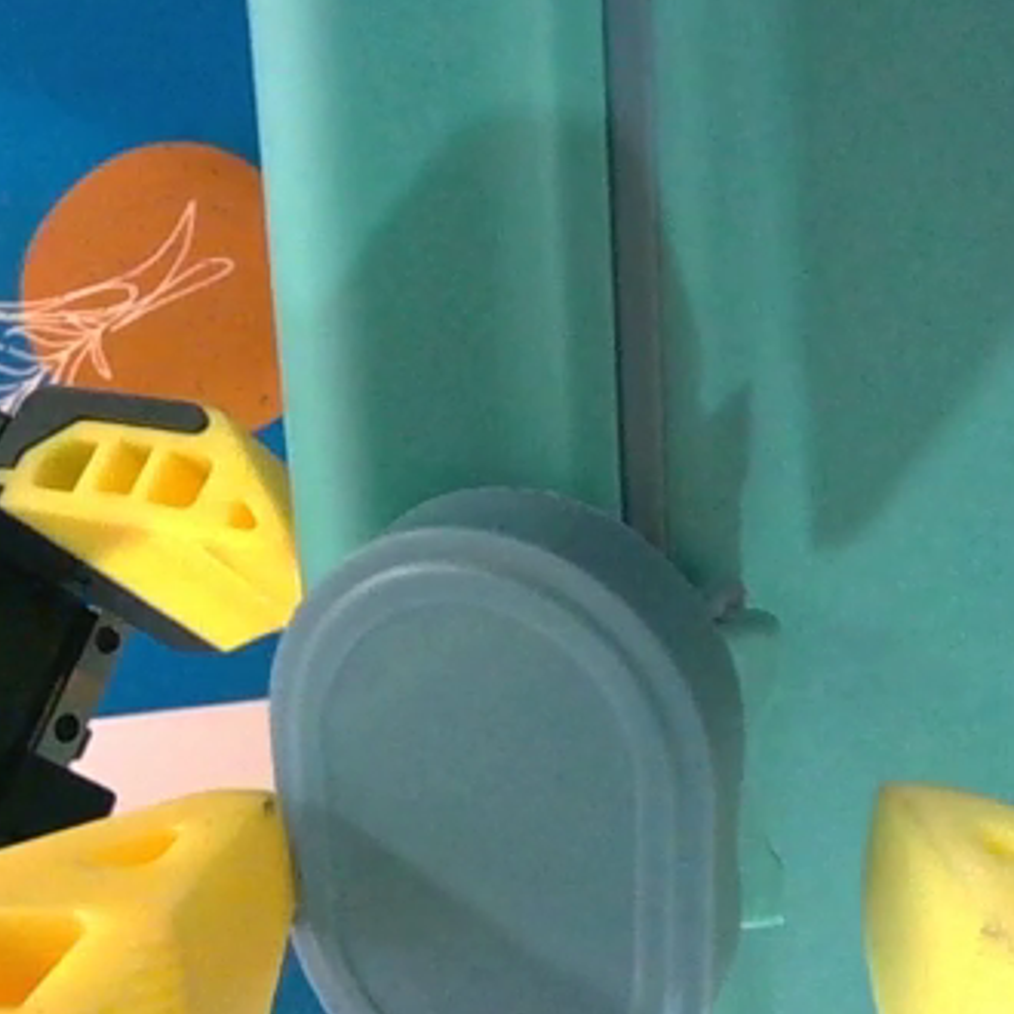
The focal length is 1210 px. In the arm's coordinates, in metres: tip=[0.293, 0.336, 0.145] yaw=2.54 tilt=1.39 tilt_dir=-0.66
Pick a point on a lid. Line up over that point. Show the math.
Lid: at (508, 711)
Going straight down, the gripper lands at: (576, 843)
Error right in the picture ≈ 0.003 m
Error up in the picture ≈ 0.015 m
Picture right, in the arm's axes = (cos(yaw), sin(yaw)) = (cos(2.54), sin(2.54)) = (-0.824, 0.566)
Picture up, in the arm's axes = (-sin(yaw), cos(yaw)) = (-0.566, -0.824)
Move = error right × picture right + error up × picture up = 0.003 × (-0.824, 0.566) + 0.015 × (-0.566, -0.824) = (-0.011, -0.011) m
New position = tip + move = (0.293, 0.336) + (-0.011, -0.011) = (0.282, 0.325) m
Length of the move = √((-0.011)² + (-0.011)²) = 0.016 m
Lined up to begin with (within 0.02 m)? 0.016 < 0.02, so yes
